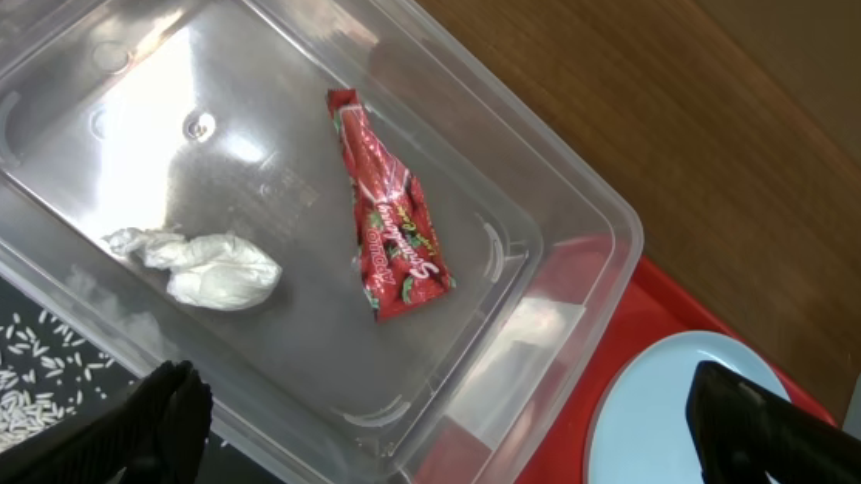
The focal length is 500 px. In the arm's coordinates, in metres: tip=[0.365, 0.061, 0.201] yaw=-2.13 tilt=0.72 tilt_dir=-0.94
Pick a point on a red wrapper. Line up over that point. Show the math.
Red wrapper: pixel (402, 263)
Going straight down, the gripper lands at: (333, 338)
Gap right in the picture: about 0.036 m
Gap up in the picture: about 0.043 m
Picture right, in the arm's axes = (cos(yaw), sin(yaw)) = (cos(-2.13), sin(-2.13)) = (-0.531, -0.848)
Picture up, in the arm's axes = (-sin(yaw), cos(yaw)) = (0.848, -0.531)
Move = gap right * picture right + gap up * picture up = 0.036 * (-0.531, -0.848) + 0.043 * (0.848, -0.531) = (0.017, -0.053) m
Goal = tip + move = (0.365, 0.061) + (0.017, -0.053) = (0.382, 0.008) m
Distance to move = sqrt(0.017^2 + (-0.053)^2) = 0.056 m
Already lined up (within 0.02 m)? 0.056 >= 0.02, so no
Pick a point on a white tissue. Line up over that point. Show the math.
White tissue: pixel (223, 271)
Going straight down, the gripper lands at: (333, 338)
Gap right in the picture: about -0.058 m
Gap up in the picture: about 0.033 m
Picture right, in the arm's axes = (cos(yaw), sin(yaw)) = (cos(-2.13), sin(-2.13)) = (-0.531, -0.848)
Picture up, in the arm's axes = (-sin(yaw), cos(yaw)) = (0.848, -0.531)
Move = gap right * picture right + gap up * picture up = -0.058 * (-0.531, -0.848) + 0.033 * (0.848, -0.531) = (0.059, 0.032) m
Goal = tip + move = (0.365, 0.061) + (0.059, 0.032) = (0.424, 0.093) m
Distance to move = sqrt(0.059^2 + 0.032^2) = 0.067 m
Already lined up (within 0.02 m)? 0.067 >= 0.02, so no
